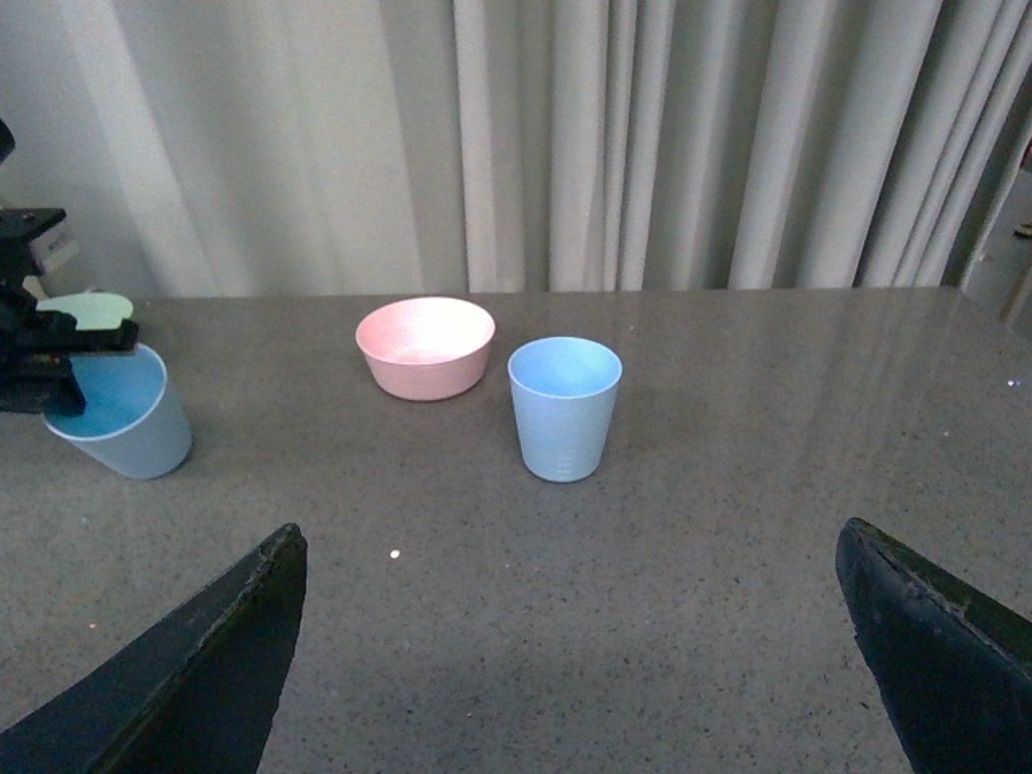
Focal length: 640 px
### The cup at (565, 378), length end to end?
103 millimeters.

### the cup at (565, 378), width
64 millimeters.

